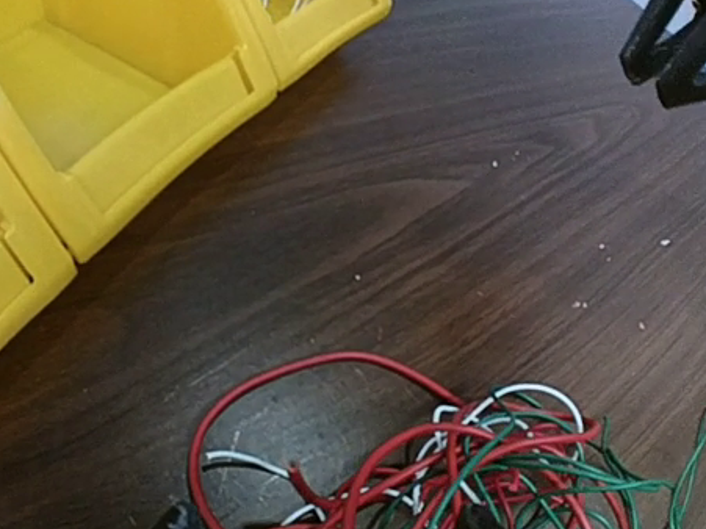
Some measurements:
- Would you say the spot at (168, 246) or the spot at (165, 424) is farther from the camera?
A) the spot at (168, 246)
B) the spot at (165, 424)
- A) the spot at (168, 246)
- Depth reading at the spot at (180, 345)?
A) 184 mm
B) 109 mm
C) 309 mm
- A) 184 mm
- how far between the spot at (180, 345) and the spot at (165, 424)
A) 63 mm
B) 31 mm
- B) 31 mm
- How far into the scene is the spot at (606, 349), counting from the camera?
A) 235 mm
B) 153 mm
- A) 235 mm
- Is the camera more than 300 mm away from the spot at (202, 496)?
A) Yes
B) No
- B) No
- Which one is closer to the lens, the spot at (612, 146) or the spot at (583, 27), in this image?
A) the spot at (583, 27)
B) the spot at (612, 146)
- B) the spot at (612, 146)
